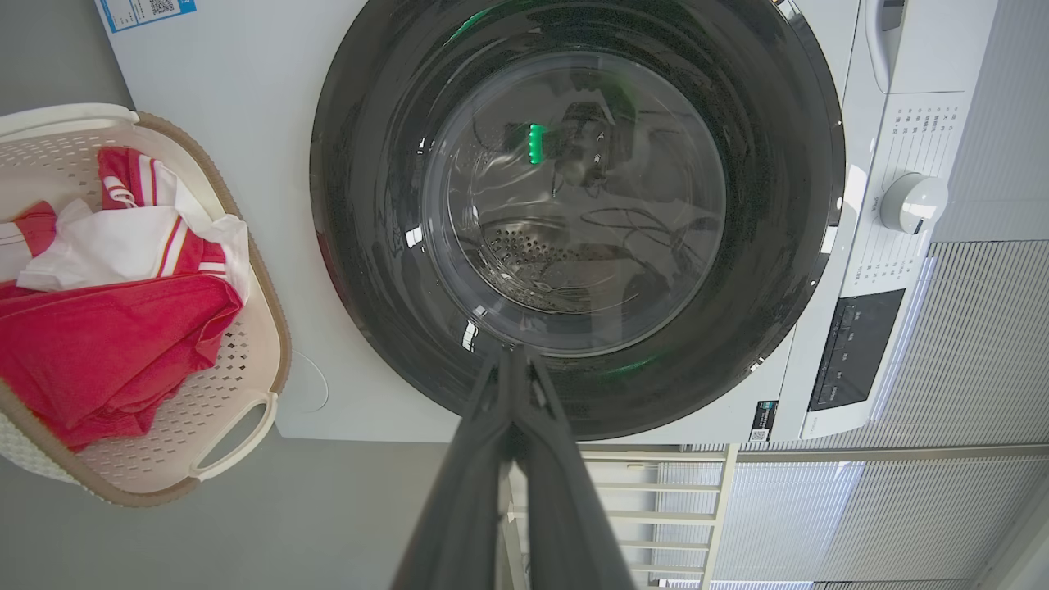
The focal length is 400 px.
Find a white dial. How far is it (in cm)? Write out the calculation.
Position in the image: (915, 200)
Opposite edges: (905, 232), (921, 174)
Span in the image = √((921 - 905)² + (232 - 174)²) = 60 px
Actual span ≈ 4.7 cm
Distance = focal length × actual span / span in the image = 400 × 4.7 / 60 = 31.3 cm
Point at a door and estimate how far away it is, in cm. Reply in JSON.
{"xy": [574, 205], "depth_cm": 38.9}
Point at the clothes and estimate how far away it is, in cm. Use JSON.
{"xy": [107, 344], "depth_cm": 29.8}
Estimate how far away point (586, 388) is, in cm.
41.1
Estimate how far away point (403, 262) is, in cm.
38.8
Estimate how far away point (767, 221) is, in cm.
32.6
